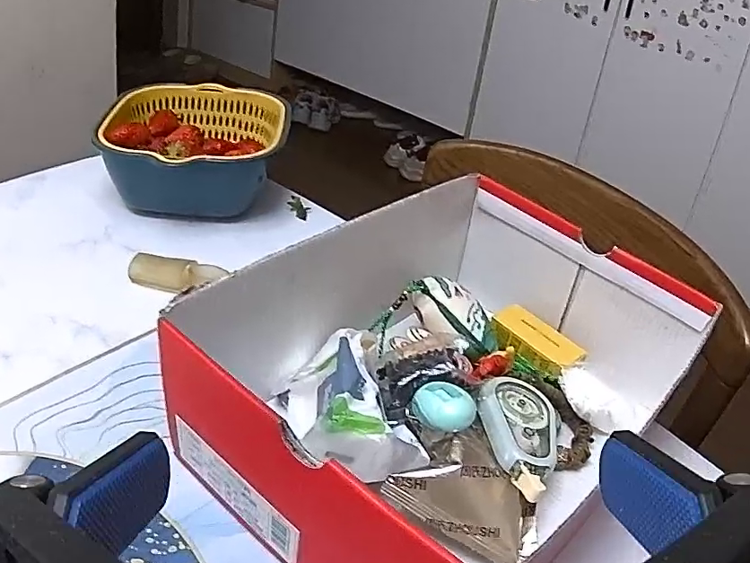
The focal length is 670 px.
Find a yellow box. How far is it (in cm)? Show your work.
Location: (519, 329)
Edge pixels: (494, 316), (570, 365)
Apparent span = √((570 - 494)² + (365 - 316)²) = 90 px
Real span ≈ 6.7 cm
Distance = focal length × real span / apparent span = 670 × 6.7 / 90 = 49.9 cm
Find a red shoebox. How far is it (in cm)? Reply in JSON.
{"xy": [231, 341], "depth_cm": 37.8}
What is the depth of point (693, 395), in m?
0.62
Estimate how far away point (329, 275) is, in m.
0.42
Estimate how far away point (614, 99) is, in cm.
190.8
